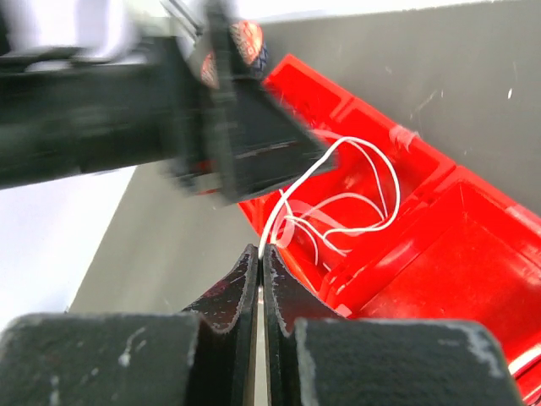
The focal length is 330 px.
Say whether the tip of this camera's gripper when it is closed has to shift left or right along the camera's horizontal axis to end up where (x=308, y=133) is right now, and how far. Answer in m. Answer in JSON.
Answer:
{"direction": "right", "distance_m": 0.027}

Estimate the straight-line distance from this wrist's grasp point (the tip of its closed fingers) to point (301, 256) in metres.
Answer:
0.218

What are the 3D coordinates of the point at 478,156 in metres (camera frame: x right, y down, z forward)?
(0.205, -0.049, 0.322)

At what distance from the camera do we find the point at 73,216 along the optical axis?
0.648m

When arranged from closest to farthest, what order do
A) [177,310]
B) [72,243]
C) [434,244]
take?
[434,244] → [177,310] → [72,243]

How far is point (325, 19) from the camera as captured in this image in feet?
1.642

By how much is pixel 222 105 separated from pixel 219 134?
0.54 inches

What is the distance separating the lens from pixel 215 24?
5.94 inches

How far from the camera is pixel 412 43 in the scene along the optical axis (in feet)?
1.326

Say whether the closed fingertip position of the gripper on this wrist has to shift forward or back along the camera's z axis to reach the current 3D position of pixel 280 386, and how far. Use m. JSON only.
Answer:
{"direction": "back", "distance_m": 0.093}

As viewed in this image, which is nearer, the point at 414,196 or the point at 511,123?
the point at 414,196

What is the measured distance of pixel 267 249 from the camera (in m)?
0.134

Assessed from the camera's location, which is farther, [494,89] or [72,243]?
[72,243]

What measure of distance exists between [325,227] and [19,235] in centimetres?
55.4

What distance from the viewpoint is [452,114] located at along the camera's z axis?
0.349 m

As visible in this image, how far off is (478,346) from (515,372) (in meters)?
0.225

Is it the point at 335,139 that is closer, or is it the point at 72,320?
the point at 72,320

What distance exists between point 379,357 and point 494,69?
414mm

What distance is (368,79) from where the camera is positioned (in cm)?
42.1

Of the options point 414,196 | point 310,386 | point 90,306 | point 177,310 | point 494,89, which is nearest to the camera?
point 310,386

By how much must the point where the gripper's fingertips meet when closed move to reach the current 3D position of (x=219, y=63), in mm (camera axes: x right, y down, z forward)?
(-20, -87, 5)

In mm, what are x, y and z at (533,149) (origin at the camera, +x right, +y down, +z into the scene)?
(241, -52, 299)

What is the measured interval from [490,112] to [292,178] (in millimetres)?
259

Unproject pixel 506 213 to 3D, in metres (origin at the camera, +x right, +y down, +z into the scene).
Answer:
(0.163, 0.005, 0.226)

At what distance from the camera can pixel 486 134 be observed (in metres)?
0.325

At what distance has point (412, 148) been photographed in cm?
27.8

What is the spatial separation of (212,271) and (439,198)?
1.000 ft
